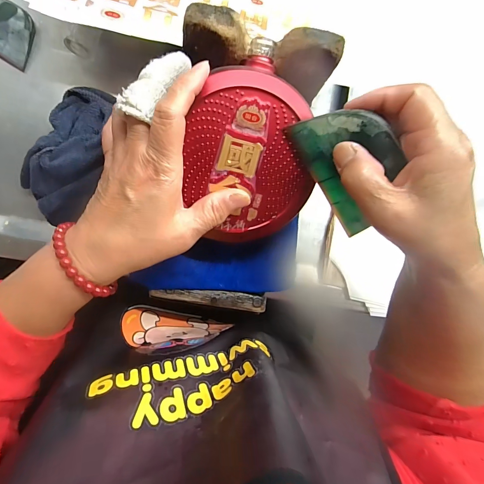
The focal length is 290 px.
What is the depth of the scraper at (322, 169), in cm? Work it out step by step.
Edge pixels: (300, 121), (367, 228)
Physical size ≈ 8.9 cm
Apparent size = √((367 - 300)² + (228 - 121)²) = 126 px
Distance from the camera = focal length · physical size / apparent size = 290 · 8.9 / 126 = 20.5 cm
